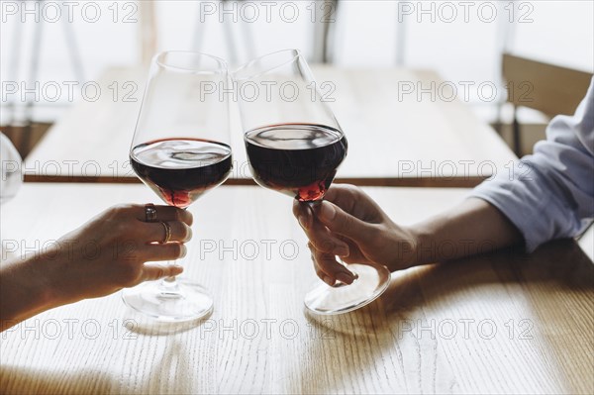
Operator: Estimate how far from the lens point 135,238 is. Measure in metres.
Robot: approximately 1.006 metres
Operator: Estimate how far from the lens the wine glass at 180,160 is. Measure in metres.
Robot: approximately 0.967 metres
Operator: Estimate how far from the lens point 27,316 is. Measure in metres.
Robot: approximately 0.973 metres
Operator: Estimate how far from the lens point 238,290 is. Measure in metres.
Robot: approximately 1.043 metres
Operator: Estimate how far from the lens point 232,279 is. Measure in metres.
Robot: approximately 1.063 metres
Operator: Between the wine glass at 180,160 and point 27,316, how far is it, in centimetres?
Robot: approximately 18.2 centimetres
